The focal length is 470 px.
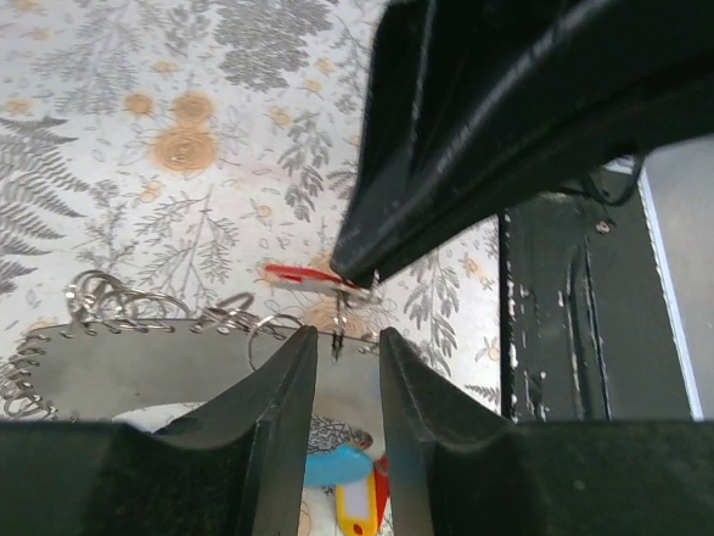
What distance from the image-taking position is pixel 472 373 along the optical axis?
0.945 ft

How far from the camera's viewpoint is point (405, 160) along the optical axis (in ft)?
0.426

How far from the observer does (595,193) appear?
0.369 metres

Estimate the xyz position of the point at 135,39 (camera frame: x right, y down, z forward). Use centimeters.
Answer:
(-18.1, -18.6, 38.5)

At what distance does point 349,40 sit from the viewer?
429mm

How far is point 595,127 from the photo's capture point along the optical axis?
0.099 meters

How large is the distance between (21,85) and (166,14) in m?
0.134

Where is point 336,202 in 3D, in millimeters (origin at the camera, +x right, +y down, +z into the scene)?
(-15, -46, 336)

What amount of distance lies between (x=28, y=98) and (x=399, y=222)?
0.345 m

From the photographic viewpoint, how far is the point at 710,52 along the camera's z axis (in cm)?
8.1

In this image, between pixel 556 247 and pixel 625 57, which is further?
pixel 556 247

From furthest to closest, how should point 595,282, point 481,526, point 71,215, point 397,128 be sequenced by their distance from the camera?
point 595,282 → point 71,215 → point 397,128 → point 481,526

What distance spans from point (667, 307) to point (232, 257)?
30.3cm

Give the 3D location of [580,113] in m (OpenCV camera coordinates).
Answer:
(0.047, -0.032, 0.099)

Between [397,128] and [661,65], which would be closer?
[661,65]

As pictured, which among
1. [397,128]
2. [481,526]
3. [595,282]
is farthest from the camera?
[595,282]

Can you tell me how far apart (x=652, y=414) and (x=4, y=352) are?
378 millimetres

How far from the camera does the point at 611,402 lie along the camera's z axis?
28.9 centimetres

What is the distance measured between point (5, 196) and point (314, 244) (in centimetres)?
19.6

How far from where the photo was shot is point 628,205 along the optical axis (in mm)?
376

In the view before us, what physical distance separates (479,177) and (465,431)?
6.3cm

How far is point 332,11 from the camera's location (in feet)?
1.465

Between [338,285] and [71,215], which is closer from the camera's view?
[338,285]
